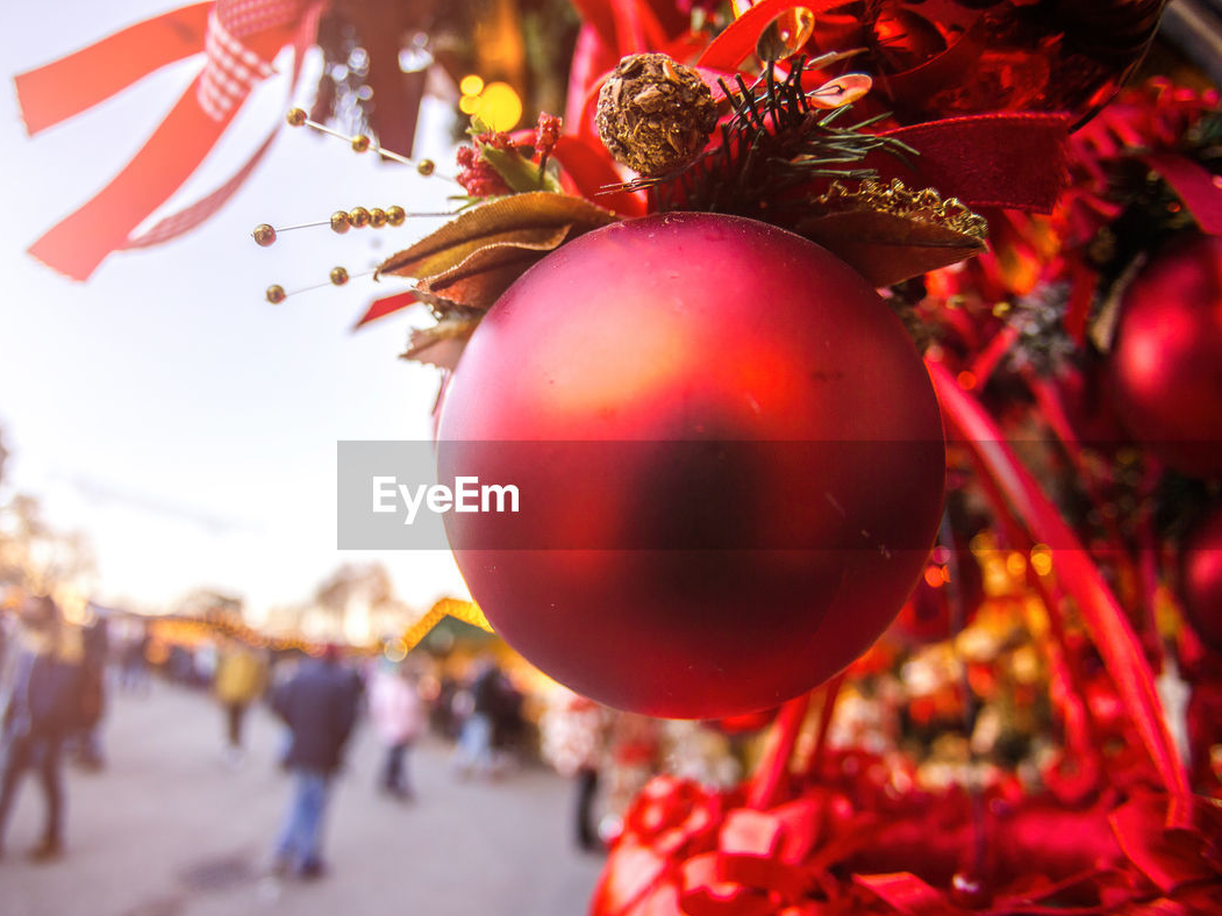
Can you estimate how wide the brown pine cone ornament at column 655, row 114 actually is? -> 2.0 centimeters
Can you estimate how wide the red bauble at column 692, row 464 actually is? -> 8.0 centimeters
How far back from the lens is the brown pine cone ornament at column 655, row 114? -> 14.1 centimeters
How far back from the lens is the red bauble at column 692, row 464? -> 12.6 centimeters
